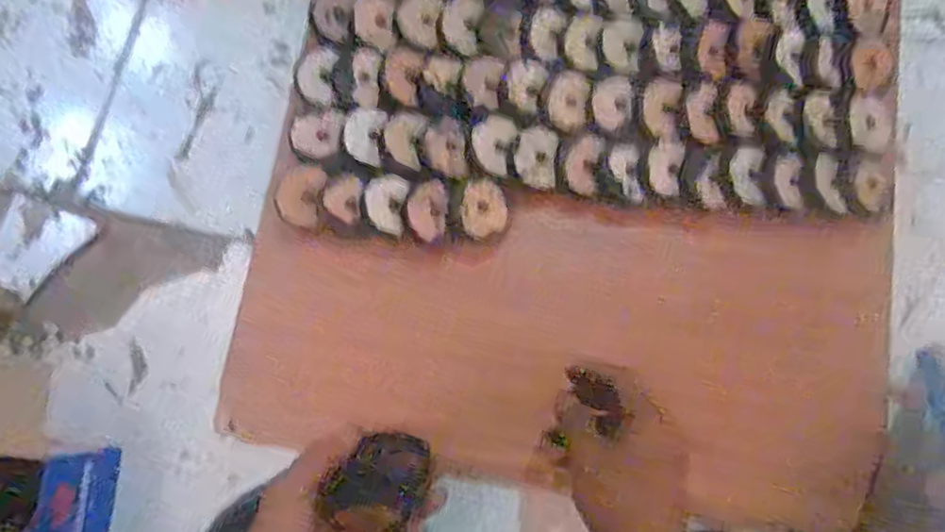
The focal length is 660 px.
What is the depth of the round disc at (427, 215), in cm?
50.6
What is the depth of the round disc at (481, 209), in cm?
51.1
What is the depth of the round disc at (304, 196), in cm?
50.9
